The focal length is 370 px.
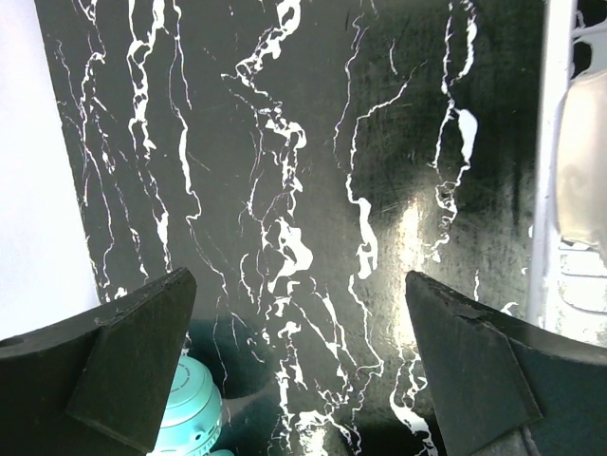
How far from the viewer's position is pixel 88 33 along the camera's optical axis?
11.65 inches

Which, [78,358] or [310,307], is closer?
[78,358]

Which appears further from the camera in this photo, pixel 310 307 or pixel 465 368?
pixel 310 307

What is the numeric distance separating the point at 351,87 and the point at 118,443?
0.646ft

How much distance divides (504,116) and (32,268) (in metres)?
0.405

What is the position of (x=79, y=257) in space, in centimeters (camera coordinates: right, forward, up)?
(-23.2, 37.7, -2.7)

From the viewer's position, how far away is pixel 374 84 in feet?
0.680

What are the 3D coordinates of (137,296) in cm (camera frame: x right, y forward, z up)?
(-5.0, 11.0, -1.9)

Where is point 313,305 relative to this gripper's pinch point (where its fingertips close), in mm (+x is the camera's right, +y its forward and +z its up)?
(8, 115, -33)

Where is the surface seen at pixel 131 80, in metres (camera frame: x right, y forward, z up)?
(-0.136, 0.288, 0.119)

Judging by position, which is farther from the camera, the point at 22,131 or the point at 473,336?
the point at 22,131

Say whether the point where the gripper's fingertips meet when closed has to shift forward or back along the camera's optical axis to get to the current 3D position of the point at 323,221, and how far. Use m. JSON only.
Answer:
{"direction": "forward", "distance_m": 0.094}

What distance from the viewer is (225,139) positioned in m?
0.262

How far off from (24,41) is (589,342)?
0.476 metres

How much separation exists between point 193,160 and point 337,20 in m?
0.142

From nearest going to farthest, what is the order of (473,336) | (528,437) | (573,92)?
(528,437) → (473,336) → (573,92)

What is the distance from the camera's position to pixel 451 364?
0.345 ft

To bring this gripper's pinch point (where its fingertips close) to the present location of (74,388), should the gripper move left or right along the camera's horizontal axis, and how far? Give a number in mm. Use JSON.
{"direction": "left", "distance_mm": 44}

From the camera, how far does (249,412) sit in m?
0.323

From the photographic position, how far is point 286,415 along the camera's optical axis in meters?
0.303

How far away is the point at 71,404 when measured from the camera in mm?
72

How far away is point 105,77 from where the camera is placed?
299 millimetres

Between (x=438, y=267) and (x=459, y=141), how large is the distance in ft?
0.238

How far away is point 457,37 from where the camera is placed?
0.602 feet

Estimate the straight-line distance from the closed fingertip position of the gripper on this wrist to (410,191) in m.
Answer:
0.099

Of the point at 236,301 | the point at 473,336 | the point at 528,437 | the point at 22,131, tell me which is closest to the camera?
the point at 528,437

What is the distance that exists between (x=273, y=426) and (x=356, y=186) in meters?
0.219
